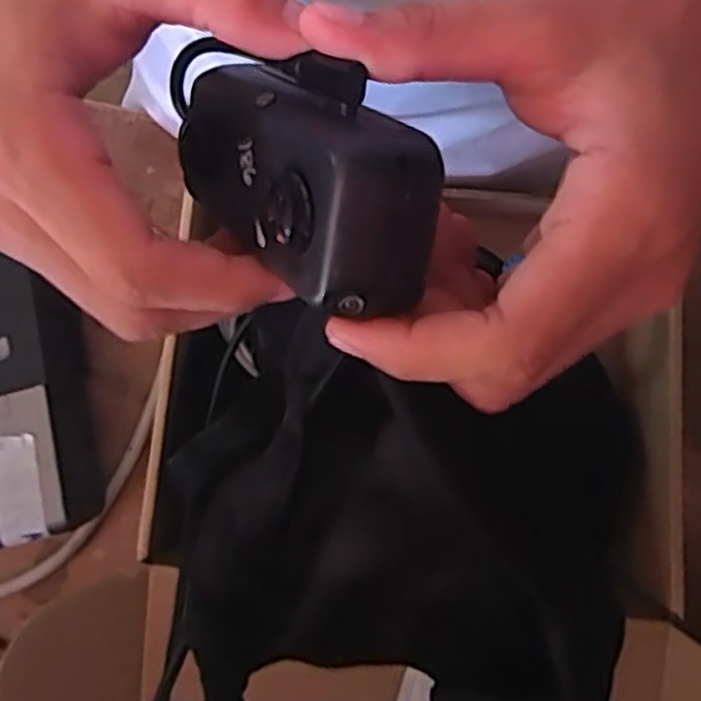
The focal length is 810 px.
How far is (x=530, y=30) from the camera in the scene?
0.193 metres

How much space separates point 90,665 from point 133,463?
0.349ft

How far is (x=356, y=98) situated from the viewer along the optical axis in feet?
0.631

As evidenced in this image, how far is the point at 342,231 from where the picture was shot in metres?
0.188

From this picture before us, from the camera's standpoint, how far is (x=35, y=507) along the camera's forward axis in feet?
1.456

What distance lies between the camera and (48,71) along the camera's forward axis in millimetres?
192

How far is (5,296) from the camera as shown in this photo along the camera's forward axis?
17.33 inches

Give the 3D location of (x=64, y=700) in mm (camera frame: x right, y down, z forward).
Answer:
(-141, 161, 439)

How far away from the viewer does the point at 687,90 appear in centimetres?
19.6

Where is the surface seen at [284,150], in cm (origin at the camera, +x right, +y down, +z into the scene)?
(-1.7, -5.2, 19.8)

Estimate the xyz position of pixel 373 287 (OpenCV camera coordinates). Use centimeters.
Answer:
(0.5, -1.7, 19.5)

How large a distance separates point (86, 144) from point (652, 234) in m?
0.140

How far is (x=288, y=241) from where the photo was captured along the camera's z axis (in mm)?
200

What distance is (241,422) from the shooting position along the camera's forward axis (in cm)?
42.2
